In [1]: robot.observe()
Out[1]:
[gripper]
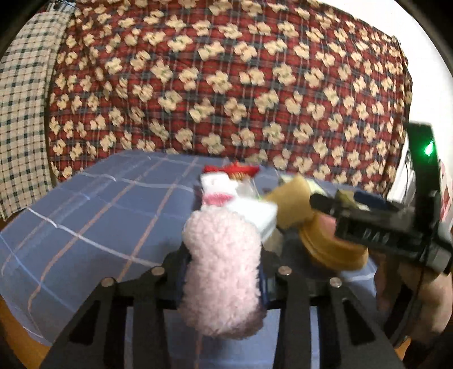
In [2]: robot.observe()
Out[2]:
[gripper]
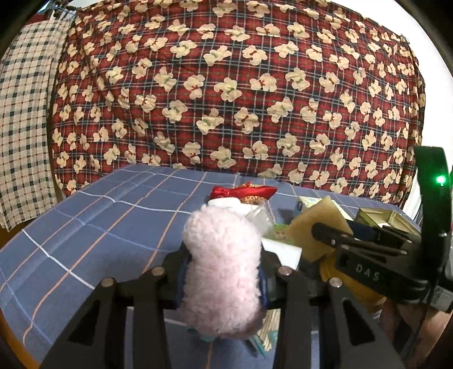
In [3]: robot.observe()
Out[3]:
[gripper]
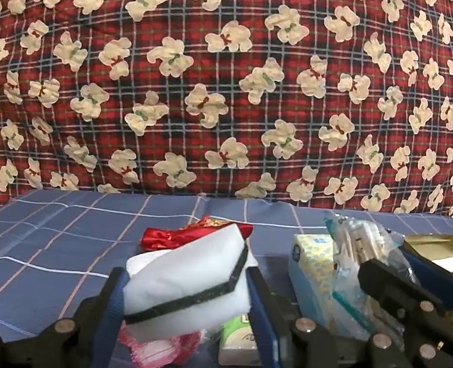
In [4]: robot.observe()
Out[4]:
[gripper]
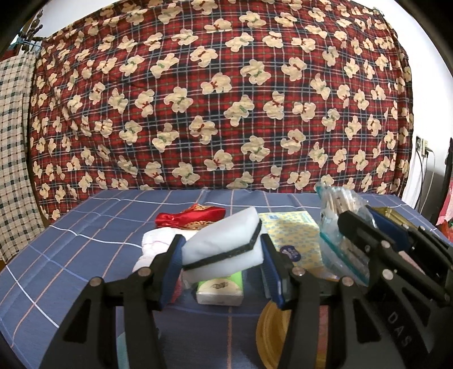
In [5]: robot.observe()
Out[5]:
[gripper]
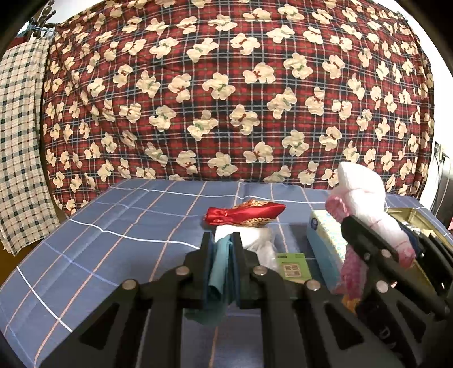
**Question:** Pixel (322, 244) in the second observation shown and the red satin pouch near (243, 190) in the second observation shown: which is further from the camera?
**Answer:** the red satin pouch near (243, 190) in the second observation shown

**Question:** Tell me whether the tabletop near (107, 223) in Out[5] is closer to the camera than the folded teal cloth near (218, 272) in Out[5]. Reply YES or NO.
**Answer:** NO

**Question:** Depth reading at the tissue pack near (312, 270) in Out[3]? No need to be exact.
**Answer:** 225 mm

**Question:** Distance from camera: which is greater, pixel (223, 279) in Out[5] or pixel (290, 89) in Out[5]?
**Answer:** pixel (290, 89) in Out[5]

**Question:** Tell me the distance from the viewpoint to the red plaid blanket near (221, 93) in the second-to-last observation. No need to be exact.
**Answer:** 377 mm

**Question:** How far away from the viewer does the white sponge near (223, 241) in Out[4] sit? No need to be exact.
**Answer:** 96 mm

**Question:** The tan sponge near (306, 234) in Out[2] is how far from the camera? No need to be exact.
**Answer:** 169 mm

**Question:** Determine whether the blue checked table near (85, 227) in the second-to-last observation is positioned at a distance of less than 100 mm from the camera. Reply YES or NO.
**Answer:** NO

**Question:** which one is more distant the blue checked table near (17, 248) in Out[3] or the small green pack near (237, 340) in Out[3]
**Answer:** the blue checked table

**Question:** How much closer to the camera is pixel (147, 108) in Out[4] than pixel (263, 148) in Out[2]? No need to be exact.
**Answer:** 96 mm

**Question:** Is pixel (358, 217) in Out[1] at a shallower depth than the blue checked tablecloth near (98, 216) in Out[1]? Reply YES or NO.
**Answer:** YES

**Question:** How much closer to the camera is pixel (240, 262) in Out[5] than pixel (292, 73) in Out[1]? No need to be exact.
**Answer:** 333 mm

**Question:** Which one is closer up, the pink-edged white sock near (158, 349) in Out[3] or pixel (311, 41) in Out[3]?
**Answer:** the pink-edged white sock near (158, 349) in Out[3]

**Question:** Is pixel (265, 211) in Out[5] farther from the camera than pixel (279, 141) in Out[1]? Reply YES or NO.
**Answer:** NO

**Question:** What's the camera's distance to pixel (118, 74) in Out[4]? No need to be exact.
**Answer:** 344 mm

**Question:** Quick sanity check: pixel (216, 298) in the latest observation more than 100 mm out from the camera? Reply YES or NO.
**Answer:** NO

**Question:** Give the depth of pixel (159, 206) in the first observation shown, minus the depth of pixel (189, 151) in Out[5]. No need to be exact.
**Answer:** -168 mm

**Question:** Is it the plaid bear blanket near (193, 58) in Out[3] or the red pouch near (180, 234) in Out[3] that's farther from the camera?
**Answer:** the plaid bear blanket

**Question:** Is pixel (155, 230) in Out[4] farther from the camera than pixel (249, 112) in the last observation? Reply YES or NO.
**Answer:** NO

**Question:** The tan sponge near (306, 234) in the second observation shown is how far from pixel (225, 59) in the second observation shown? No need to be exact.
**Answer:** 470 mm

